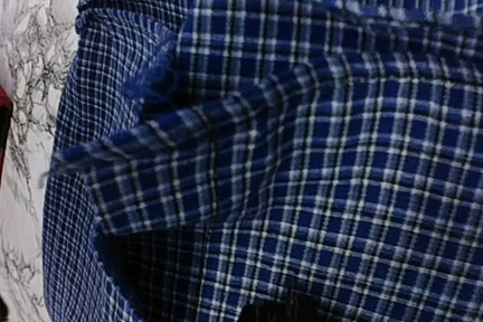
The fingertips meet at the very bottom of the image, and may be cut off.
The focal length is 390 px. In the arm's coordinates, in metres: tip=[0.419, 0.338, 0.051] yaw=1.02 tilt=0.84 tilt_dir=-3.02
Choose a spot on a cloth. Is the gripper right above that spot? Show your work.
Cloth: at (346, 96)
Spot straight below the gripper: (288, 309)
Offset right in the image ≈ 0.020 m
Offset up in the image ≈ 0.059 m
Image right, in the arm's axes = (cos(yaw), sin(yaw)) = (cos(1.02), sin(1.02)) = (0.523, 0.852)
Image up, in the arm's axes = (-sin(yaw), cos(yaw)) = (-0.852, 0.523)
Move = offset right × image right + offset up × image up = 0.020 × (0.523, 0.852) + 0.059 × (-0.852, 0.523) = (-0.040, 0.048) m
Goal = tip + move = (0.419, 0.338) + (-0.040, 0.048) = (0.379, 0.386) m
Distance to move = √((-0.040)² + 0.048²) = 0.062 m
Lined up (within 0.02 m)? 0.062 ≥ 0.02, so no
